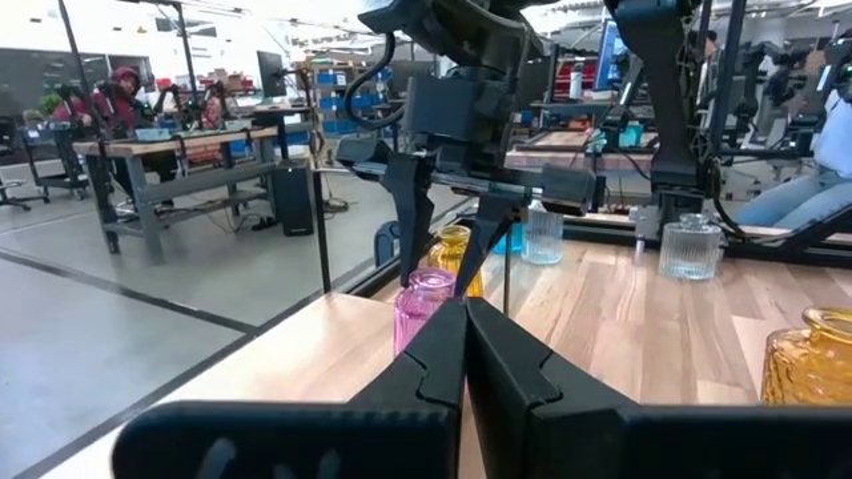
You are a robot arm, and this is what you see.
I'm teleoperating. How do I nudge the gripper in its own frame to get to the amber vase at (x=808, y=353)? (Unit: m)
Answer:
It needs 0.236 m to the right, 0.106 m down and 0.140 m forward.
Euclidean distance, fingertips → the ribbed pink vase at (x=421, y=298)? (Unit: m)
Answer:
That's about 0.189 m.
